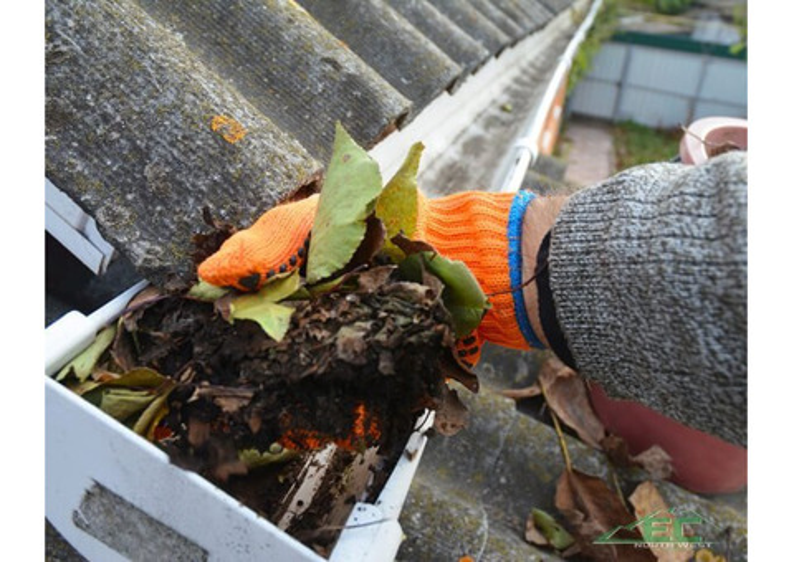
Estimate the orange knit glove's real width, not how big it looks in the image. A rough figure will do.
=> About 10 centimeters.
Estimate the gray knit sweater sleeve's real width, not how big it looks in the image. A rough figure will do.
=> About 13 centimeters.
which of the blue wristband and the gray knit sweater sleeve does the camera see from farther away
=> The blue wristband.
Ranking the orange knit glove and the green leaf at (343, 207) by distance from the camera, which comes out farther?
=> The orange knit glove is farther.
